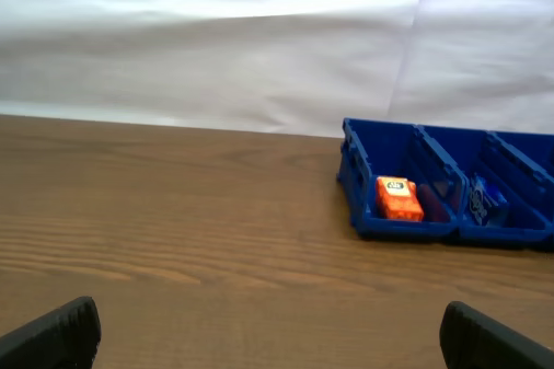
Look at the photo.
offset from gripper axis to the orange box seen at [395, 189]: Right by 12.8 cm, down by 9.9 cm
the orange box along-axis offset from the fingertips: 28.7 cm
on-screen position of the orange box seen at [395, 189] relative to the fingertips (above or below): Above
